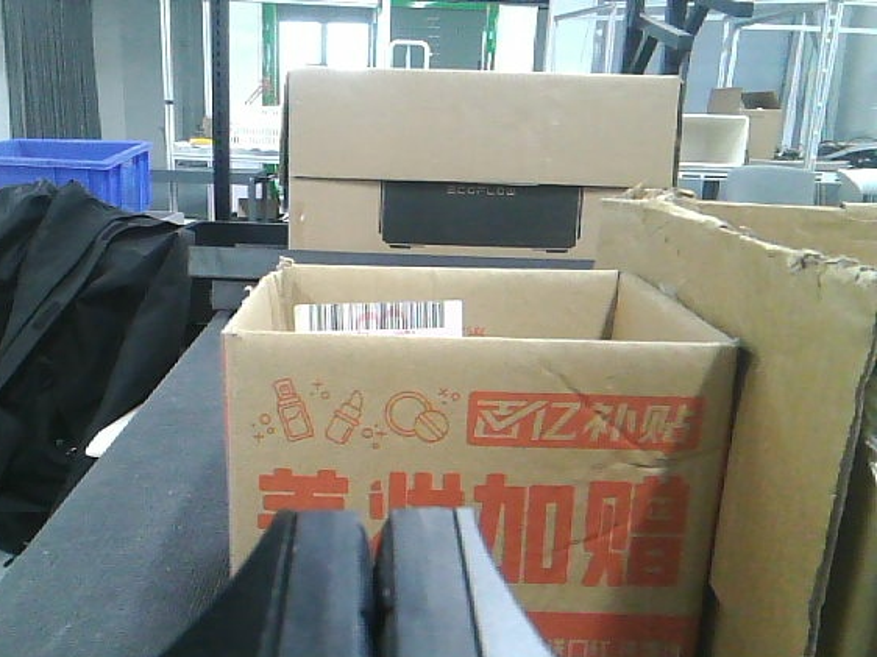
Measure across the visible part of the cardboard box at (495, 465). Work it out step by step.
Actual size ~ 20.2 cm
Edge pixels: (227, 440), (718, 486)
Size in pixels = sqrt((718 - 227)**2 + (486 - 440)**2) = 493 px
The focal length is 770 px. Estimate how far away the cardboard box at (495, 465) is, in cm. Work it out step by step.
Depth = focal length * actual size / size in pixels = 770 * 20.2 / 493 = 31.5 cm
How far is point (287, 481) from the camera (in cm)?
32.4
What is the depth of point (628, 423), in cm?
30.5
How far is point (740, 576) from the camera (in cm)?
29.8
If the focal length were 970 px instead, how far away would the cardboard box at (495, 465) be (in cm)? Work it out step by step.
Depth = focal length * actual size / size in pixels = 970 * 20.2 / 493 = 39.7 cm
